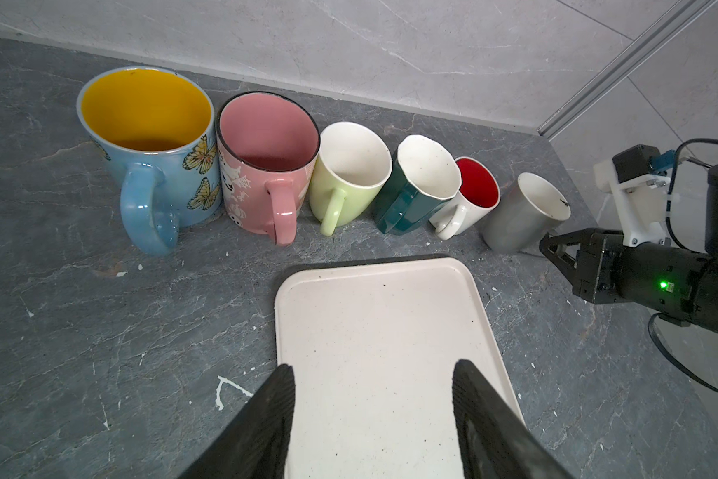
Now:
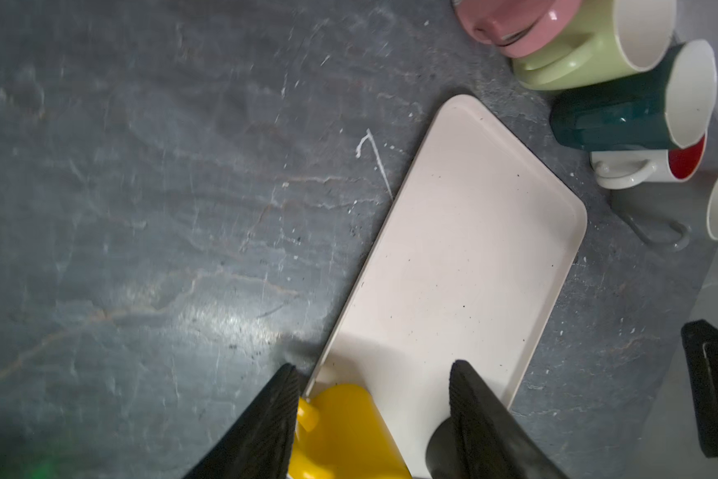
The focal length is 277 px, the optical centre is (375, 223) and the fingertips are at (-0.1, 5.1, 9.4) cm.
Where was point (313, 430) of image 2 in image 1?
out of view
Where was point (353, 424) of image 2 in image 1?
out of view
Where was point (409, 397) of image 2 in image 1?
out of view
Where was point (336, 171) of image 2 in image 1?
[204, 445]
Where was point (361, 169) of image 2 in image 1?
[231, 416]
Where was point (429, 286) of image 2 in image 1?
[375, 457]
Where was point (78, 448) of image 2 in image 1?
out of view
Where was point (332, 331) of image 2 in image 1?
out of view
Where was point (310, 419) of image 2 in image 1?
out of view
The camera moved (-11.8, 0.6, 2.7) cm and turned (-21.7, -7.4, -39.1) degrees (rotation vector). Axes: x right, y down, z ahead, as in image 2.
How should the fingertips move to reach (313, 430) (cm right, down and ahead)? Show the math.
Same point in image 1: out of view, so can't triangulate
Estimated depth ≈ 22.7 cm
Right of the camera ≈ -5.1 cm
Down from the camera ≈ 15.9 cm
Offset = (right, down, depth) − fingertips = (-5.1, 15.9, 22.7) − (-0.1, 5.1, 9.4) = (-5.0, 10.8, 13.3) cm
Between the fingers? no
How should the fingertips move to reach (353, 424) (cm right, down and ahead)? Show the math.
Same point in image 1: out of view, so can't triangulate
Estimated depth ≈ 23.0 cm
Right of the camera ≈ -1.9 cm
Down from the camera ≈ 15.6 cm
Offset = (right, down, depth) − fingertips = (-1.9, 15.6, 23.0) − (-0.1, 5.1, 9.4) = (-1.8, 10.5, 13.6) cm
Between the fingers? no
